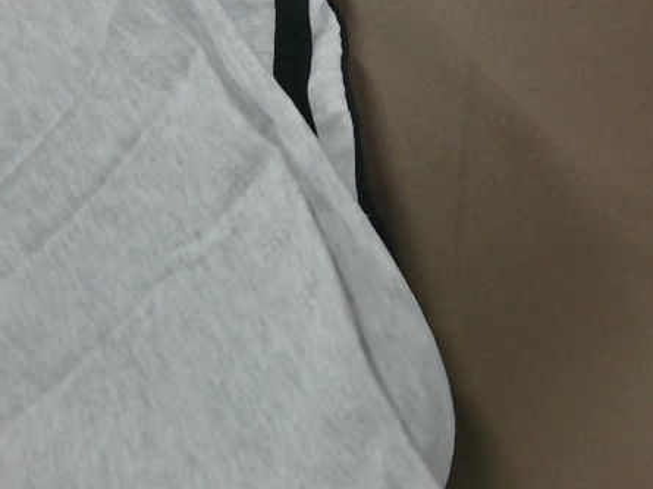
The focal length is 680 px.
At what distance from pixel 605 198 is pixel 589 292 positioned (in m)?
0.028

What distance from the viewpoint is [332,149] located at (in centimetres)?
20.3

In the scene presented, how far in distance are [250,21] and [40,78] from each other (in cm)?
7.6

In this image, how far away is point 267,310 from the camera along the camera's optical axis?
211 millimetres

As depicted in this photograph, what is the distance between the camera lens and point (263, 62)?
8.27 inches

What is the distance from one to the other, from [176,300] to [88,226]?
0.130 feet

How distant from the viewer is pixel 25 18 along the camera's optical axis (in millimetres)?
230

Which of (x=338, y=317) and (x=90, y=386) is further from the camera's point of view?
(x=90, y=386)

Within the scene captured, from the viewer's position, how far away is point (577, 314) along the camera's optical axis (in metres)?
0.197

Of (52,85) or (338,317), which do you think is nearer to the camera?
(338,317)

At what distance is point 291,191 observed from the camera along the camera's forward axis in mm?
208

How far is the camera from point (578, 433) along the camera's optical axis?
19.8 centimetres

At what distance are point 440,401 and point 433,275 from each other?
3.7 centimetres

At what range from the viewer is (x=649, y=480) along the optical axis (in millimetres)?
194

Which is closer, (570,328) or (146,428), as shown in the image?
(570,328)

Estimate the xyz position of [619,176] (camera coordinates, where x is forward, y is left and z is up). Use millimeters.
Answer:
(194, -85, 20)

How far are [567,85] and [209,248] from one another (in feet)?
0.393

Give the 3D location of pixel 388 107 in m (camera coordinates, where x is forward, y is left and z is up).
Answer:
(0.207, -0.019, 0.042)

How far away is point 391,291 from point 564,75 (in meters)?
0.082

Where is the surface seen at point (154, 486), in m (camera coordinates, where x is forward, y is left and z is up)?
(0.220, 0.054, -0.076)

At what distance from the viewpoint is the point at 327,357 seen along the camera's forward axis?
206 mm
